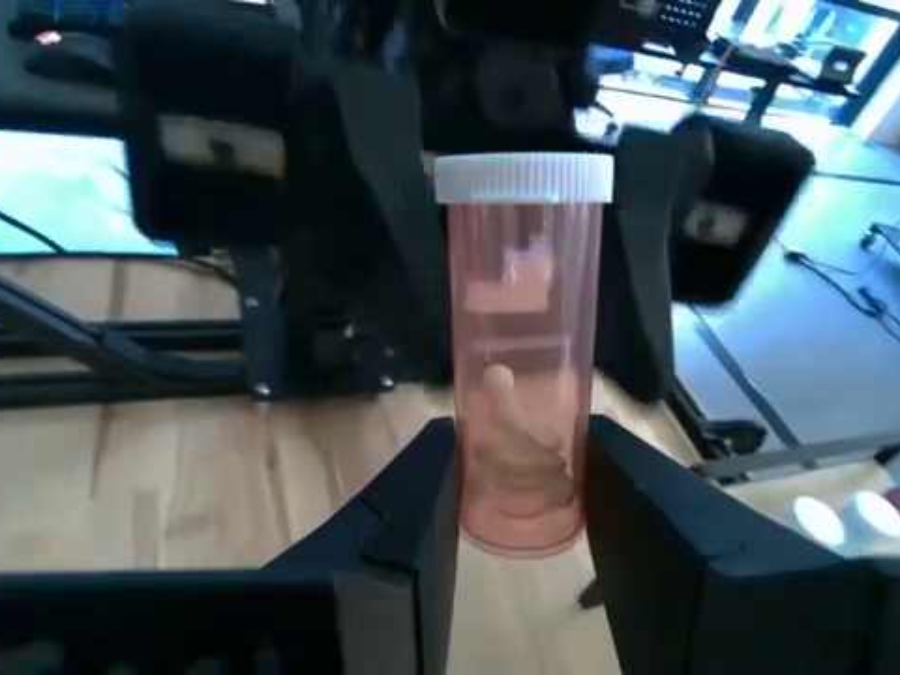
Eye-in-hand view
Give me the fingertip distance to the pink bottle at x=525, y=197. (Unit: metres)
roughly 0.046 m
